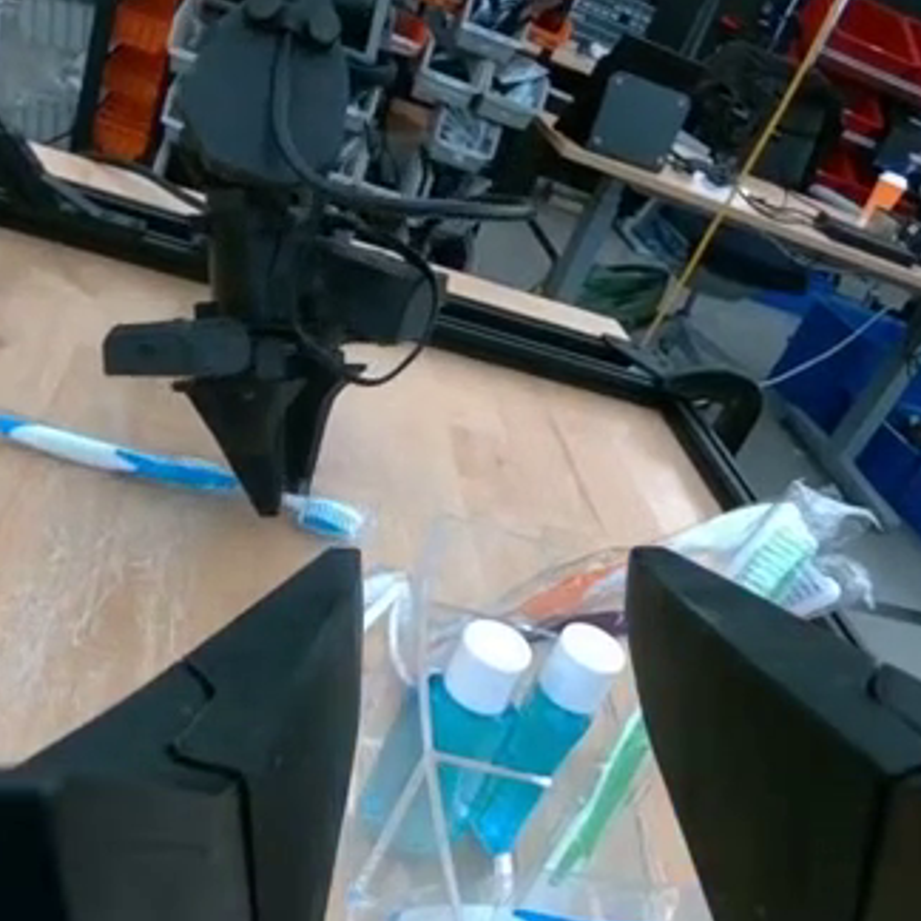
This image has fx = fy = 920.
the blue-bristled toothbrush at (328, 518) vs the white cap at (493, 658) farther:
blue-bristled toothbrush
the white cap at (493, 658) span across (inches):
0.8
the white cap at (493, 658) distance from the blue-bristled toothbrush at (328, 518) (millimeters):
206
